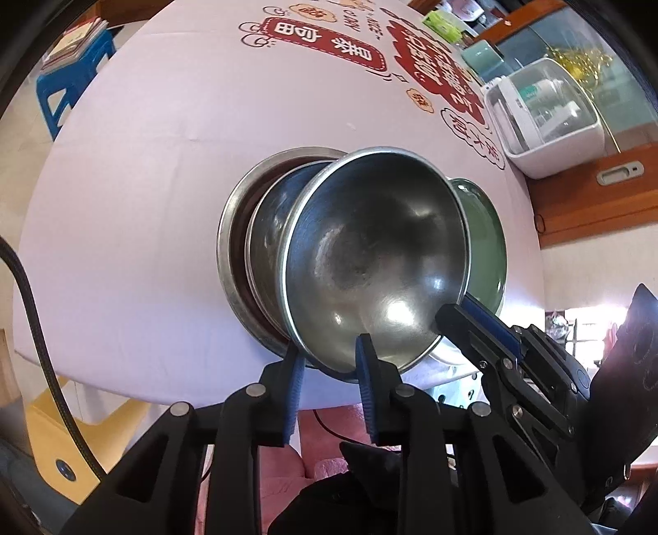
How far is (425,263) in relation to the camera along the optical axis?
14.4 centimetres

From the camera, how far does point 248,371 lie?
0.177 metres

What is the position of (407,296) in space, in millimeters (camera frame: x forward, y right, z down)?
(145, 47, 10)

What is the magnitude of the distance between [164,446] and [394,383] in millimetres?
80

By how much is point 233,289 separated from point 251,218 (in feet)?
0.134

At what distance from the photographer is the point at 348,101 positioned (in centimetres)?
24.9

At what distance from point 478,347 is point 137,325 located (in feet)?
0.721

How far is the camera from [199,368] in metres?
0.162

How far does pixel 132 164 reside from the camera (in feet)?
0.489

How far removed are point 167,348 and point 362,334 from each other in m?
0.141

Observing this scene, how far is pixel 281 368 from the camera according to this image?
0.303ft

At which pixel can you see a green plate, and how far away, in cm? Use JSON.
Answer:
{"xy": [485, 230], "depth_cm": 26.6}

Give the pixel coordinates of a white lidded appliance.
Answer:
[547, 115]

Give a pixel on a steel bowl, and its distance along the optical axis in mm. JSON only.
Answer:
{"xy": [370, 263], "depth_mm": 140}

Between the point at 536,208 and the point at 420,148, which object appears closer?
the point at 420,148

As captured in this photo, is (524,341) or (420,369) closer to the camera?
(524,341)

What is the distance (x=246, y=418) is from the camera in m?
0.063

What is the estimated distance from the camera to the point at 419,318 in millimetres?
142

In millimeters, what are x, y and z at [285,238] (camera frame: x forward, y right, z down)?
(93, -16, -15)

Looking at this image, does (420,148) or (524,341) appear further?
(420,148)
